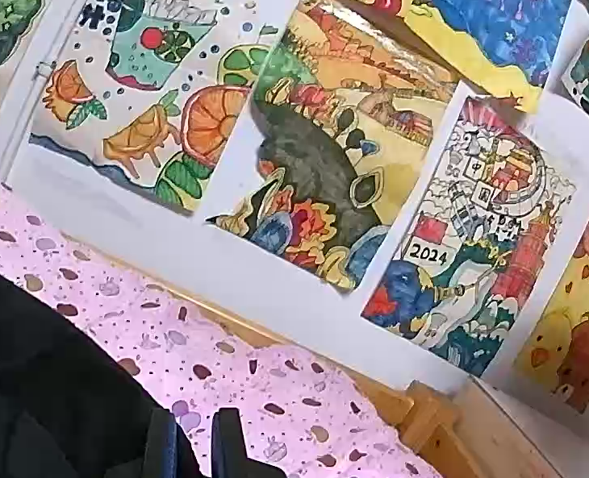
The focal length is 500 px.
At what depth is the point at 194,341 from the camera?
17.85 inches

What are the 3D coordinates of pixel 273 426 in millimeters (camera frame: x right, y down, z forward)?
(-14, 155, 398)

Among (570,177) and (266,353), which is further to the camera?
(570,177)

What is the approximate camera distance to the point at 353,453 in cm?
40.2

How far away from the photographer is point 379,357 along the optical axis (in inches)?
29.02

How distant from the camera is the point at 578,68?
2.347 feet

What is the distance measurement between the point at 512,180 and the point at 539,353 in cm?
30.0

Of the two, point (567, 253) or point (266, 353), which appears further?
point (567, 253)

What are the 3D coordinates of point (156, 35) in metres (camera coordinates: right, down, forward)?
(-0.173, -0.280, 0.618)

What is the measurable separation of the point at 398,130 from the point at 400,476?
1.506ft

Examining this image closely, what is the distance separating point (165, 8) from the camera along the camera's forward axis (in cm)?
61.3

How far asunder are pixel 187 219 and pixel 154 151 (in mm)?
102

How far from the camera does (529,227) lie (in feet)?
2.438

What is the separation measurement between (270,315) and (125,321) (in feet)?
1.012

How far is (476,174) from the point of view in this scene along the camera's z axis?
2.340ft

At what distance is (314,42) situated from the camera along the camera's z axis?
0.648 m

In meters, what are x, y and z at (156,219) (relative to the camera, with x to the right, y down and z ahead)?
(-0.186, -0.028, 0.658)

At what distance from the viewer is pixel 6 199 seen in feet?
1.498

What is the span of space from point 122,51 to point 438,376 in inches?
26.46

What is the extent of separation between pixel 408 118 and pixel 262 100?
206 mm
